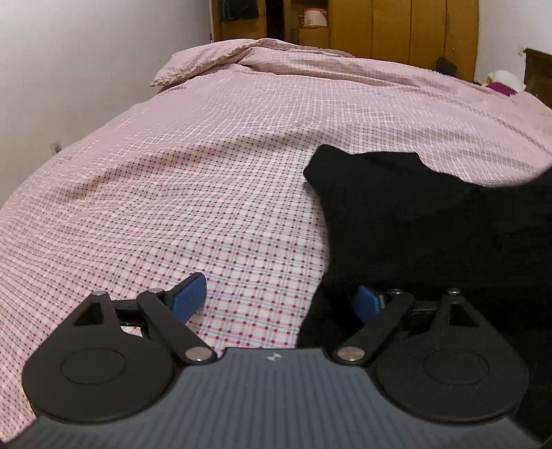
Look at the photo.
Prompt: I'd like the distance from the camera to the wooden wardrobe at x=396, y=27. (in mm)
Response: 1858 mm

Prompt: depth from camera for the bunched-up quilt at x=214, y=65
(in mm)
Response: 803 mm

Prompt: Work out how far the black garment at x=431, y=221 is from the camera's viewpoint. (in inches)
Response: 6.8 in

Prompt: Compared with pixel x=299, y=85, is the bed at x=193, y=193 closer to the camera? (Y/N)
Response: Y

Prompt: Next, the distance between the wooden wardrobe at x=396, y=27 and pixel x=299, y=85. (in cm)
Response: 232.4 cm

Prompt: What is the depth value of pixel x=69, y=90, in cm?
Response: 114.0 cm

